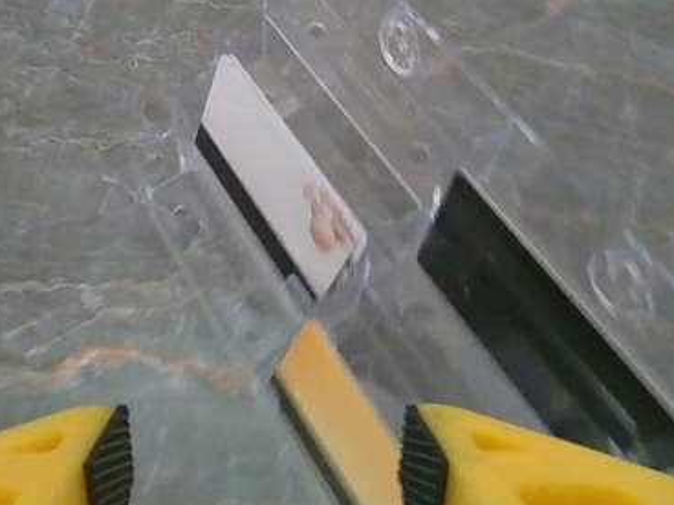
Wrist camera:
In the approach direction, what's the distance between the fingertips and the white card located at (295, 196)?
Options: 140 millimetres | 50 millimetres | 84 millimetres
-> 140 millimetres
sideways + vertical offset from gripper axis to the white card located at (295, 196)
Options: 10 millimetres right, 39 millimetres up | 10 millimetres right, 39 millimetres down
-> 10 millimetres right, 39 millimetres down
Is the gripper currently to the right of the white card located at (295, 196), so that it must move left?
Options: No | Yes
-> No
